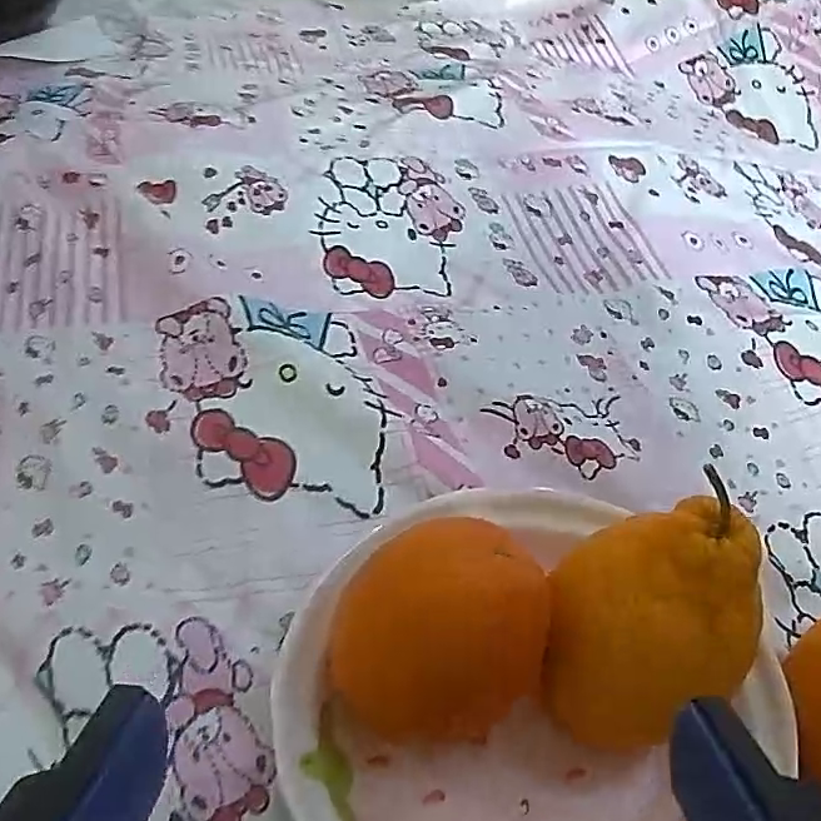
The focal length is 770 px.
Q1. If you cut the photo in half but wanted to keep the part of the pink patterned cloth at pixel column 282, row 272, which half would you keep, left or right?
A1. left

Q2. A crop window starts centred on the image; to bring it closer to the pink patterned cloth at pixel column 282, row 272, should it slide left or right?
A2. left

